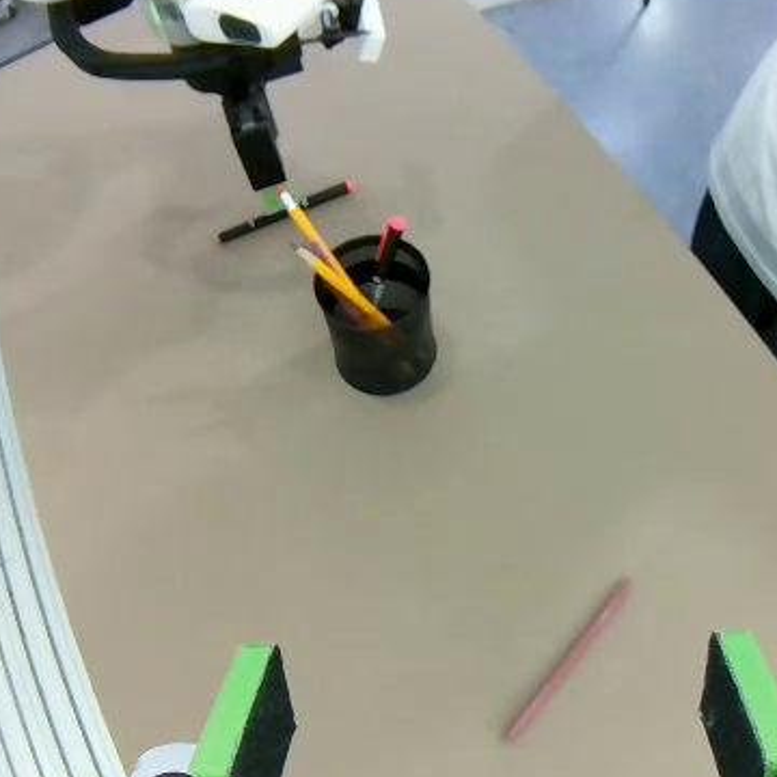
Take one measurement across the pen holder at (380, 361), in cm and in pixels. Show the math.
Actual size ≈ 12.0 cm
Opposite edges: (367, 236), (381, 393)
Apparent size = sqrt((381 - 367)^2 + (393 - 236)^2) = 158 px
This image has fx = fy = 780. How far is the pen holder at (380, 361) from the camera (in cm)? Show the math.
Distance from the camera = focal length * actual size / apparent size = 780 * 12.0 / 158 = 59.2 cm
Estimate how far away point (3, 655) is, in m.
0.64
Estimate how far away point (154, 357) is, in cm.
62.3
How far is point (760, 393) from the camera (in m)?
0.61
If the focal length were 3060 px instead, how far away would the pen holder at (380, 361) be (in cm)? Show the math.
Distance from the camera = focal length * actual size / apparent size = 3060 * 12.0 / 158 = 232.4 cm
